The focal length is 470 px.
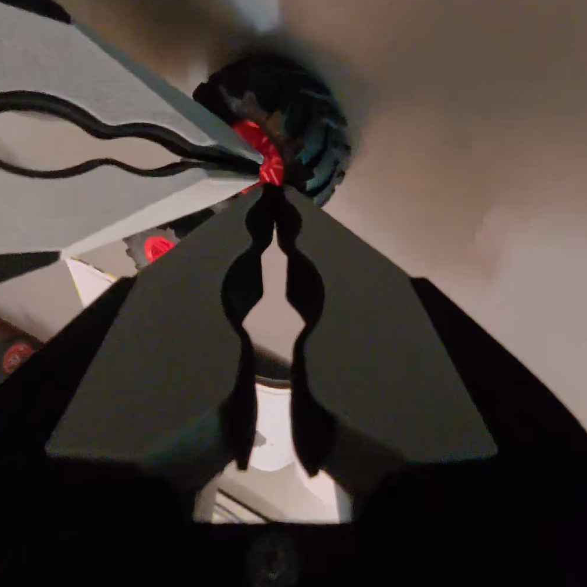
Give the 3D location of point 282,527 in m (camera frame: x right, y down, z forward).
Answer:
(-0.002, 0.026, 0.057)

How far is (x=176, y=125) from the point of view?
0.399ft

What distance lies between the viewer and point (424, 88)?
12.9 cm

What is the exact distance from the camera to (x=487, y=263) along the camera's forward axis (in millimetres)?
164

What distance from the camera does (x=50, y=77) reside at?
0.105 m

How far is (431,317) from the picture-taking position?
9.0 cm

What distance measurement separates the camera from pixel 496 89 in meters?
0.121

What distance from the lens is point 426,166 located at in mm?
147

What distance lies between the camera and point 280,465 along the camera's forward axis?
0.365 m

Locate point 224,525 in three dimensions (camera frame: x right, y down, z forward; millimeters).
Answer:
(-8, 25, 57)

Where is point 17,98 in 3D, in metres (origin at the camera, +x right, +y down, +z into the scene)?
(-0.066, -0.047, 0.104)

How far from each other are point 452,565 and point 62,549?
0.042 meters

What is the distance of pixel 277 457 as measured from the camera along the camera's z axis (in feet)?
1.149
